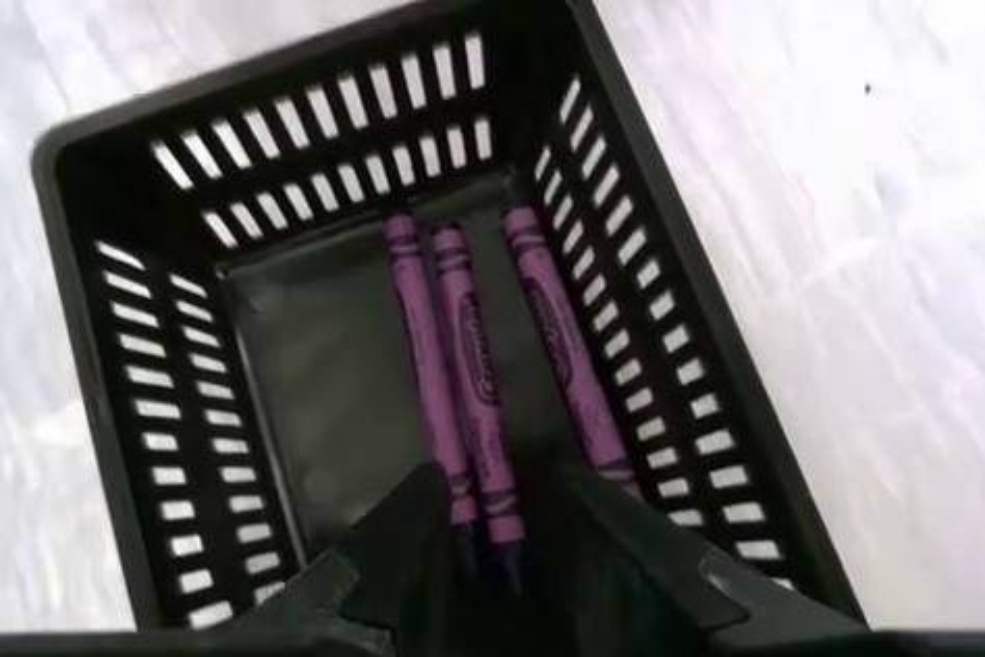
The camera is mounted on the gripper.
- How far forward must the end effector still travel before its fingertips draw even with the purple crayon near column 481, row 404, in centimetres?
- ~5.3 cm
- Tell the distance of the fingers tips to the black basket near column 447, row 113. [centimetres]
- ~9.2 cm
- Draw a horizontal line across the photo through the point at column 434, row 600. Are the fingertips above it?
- yes
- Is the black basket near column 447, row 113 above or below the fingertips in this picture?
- above
